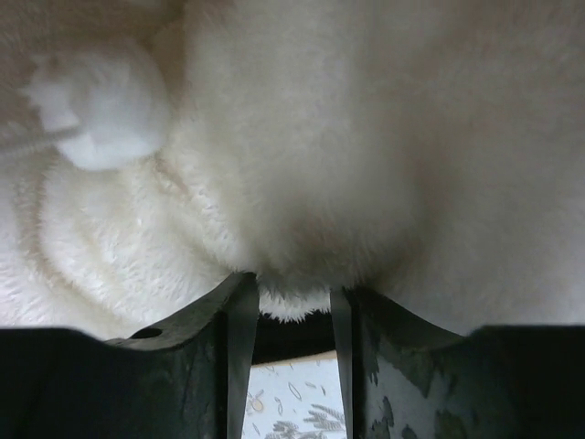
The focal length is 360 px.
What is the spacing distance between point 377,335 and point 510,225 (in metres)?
0.083

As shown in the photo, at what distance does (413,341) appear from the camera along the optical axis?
68 mm

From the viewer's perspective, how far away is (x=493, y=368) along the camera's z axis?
33mm

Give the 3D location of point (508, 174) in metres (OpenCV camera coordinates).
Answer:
(0.074, -0.017, 0.124)

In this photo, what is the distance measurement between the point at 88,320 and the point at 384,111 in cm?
15.1

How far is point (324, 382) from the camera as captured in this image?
22.9cm

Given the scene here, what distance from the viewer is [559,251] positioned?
12.5cm

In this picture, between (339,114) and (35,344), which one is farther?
(339,114)

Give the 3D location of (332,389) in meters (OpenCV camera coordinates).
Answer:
(0.023, 0.105, 0.227)

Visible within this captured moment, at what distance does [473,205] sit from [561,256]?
0.113ft

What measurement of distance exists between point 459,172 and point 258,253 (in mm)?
82

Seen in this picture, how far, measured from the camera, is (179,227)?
5.30 inches

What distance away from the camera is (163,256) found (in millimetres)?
139

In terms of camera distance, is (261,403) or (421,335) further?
(261,403)

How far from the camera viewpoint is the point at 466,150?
126 millimetres

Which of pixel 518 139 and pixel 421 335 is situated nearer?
pixel 421 335

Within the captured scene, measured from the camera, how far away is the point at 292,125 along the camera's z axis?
127mm
